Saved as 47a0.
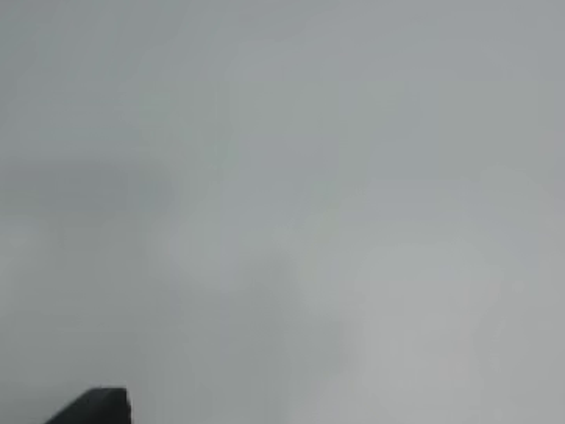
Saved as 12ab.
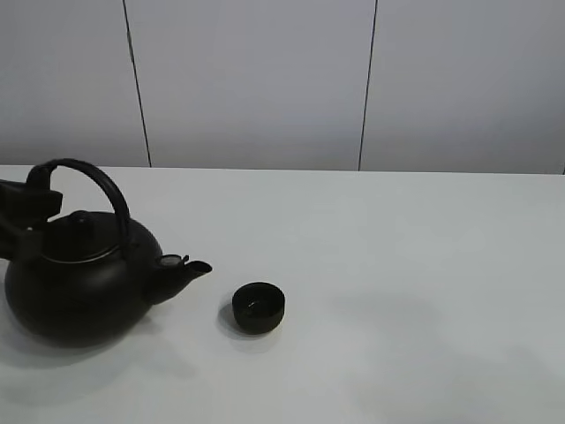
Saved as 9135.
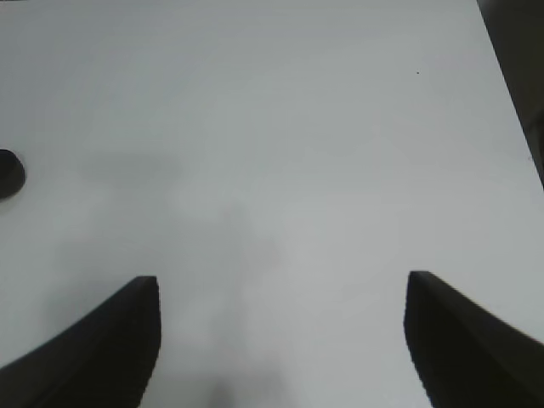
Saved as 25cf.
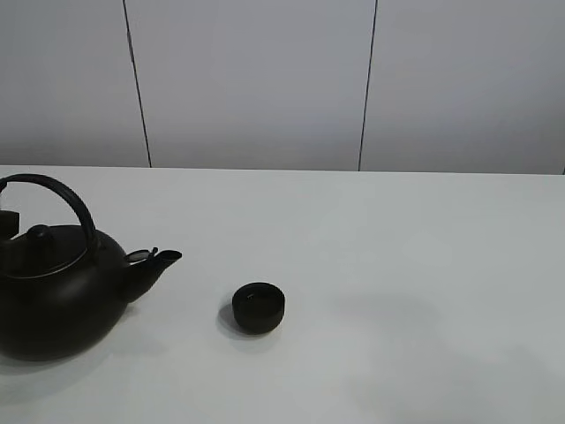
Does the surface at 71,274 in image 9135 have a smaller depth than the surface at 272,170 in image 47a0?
yes
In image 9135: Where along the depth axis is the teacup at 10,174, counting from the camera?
about 373 mm
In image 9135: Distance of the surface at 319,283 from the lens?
about 346 mm
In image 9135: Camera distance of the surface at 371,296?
about 341 mm
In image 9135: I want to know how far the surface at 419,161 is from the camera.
about 408 mm
